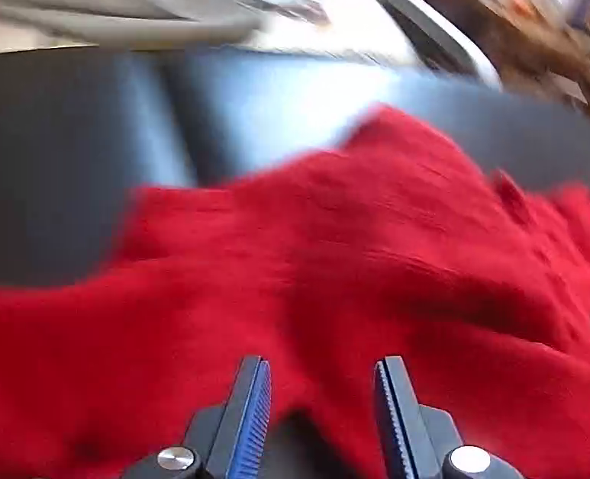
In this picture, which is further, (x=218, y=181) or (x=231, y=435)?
(x=218, y=181)

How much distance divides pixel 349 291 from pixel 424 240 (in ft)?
0.179

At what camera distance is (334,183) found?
0.980 feet

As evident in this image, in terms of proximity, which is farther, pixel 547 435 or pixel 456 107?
pixel 456 107

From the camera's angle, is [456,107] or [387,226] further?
[456,107]

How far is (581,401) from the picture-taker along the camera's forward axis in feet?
0.712

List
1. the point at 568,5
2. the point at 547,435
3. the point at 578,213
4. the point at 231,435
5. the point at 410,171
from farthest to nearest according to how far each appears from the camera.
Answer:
the point at 568,5 → the point at 578,213 → the point at 410,171 → the point at 547,435 → the point at 231,435

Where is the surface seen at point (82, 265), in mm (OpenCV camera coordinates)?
(-125, 15, 256)

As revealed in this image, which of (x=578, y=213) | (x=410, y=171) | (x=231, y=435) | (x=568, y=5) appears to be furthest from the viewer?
(x=568, y=5)

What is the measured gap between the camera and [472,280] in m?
0.248

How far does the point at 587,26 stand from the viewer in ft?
5.710

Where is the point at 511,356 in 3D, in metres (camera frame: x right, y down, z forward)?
(0.117, 0.064, 0.232)

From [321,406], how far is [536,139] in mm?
572

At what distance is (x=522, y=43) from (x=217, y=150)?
116.1 centimetres

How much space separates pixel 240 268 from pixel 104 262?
0.274ft

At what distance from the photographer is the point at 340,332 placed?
24.1 cm

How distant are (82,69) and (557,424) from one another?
17.81 inches

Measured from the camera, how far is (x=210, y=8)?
69.2 centimetres

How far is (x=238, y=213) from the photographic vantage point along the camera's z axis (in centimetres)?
29.4

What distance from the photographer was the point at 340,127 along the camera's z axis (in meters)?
0.443

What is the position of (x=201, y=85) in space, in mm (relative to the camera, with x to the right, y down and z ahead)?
(-87, -143, 416)

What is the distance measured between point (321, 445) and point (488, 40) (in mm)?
1357

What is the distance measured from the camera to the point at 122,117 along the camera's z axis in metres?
0.353
